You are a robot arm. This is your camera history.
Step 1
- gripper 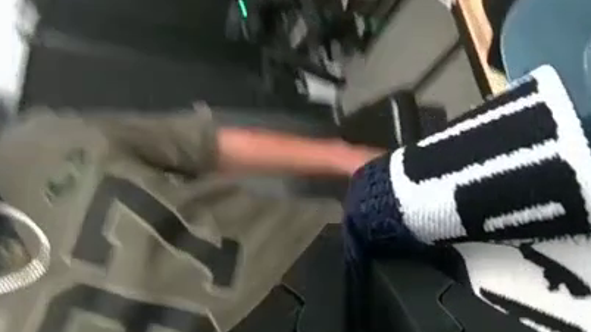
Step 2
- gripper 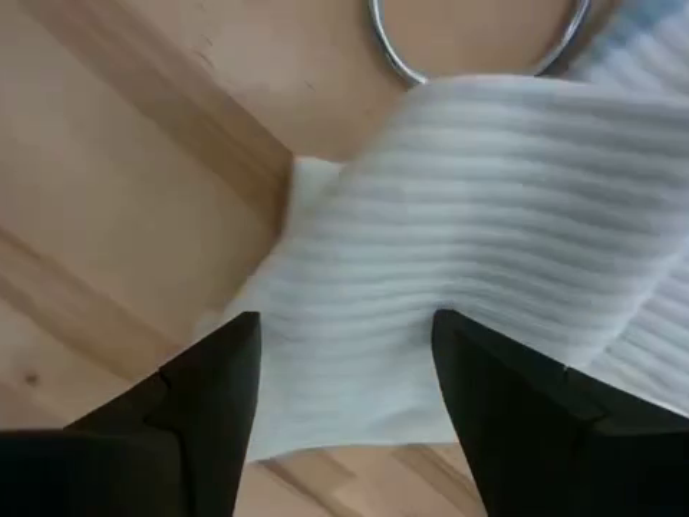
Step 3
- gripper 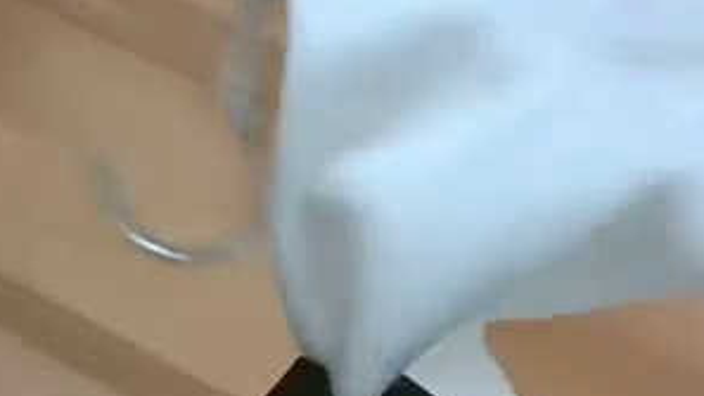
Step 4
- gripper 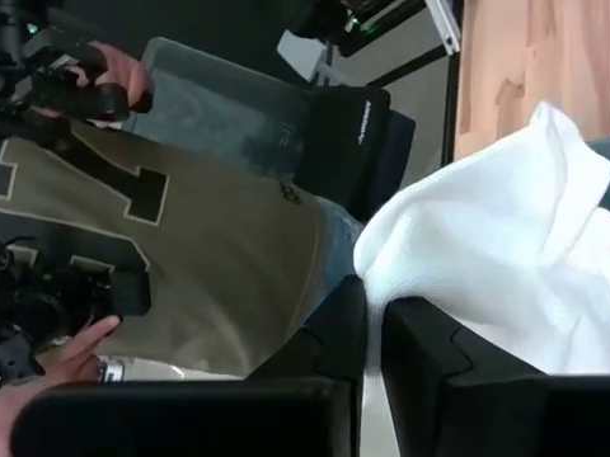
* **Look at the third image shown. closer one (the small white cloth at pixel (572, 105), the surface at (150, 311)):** The small white cloth at pixel (572, 105).
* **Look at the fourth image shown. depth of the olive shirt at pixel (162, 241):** 26in.
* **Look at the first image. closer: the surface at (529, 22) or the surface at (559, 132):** The surface at (559, 132).
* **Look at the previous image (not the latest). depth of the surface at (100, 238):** 9in.
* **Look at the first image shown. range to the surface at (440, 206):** 3in.
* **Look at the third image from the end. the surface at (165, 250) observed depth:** 5in.
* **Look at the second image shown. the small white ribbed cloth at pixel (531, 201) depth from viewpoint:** 4in.
